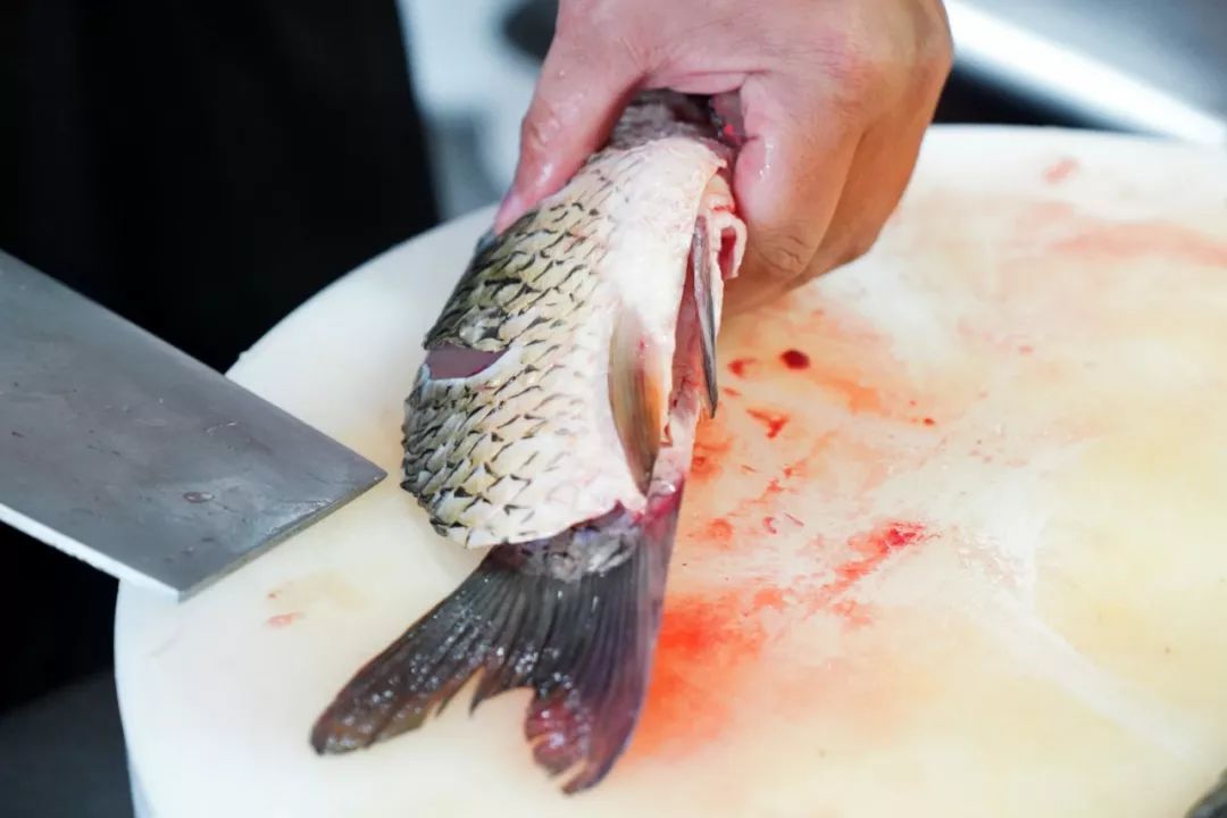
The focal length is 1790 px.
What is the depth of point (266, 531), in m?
0.414
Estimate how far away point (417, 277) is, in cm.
50.9
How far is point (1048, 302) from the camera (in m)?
0.497
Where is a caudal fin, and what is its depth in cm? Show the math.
Location: (525, 651)
Edges: (311, 732), (660, 604)
Size in pixels = sqrt((660 - 311)^2 + (732 - 604)^2) = 372 px
Actual size ≈ 8.0 cm
Depth = focal length * actual size / size in pixels = 1790 * 8.0 / 372 = 38.5 cm
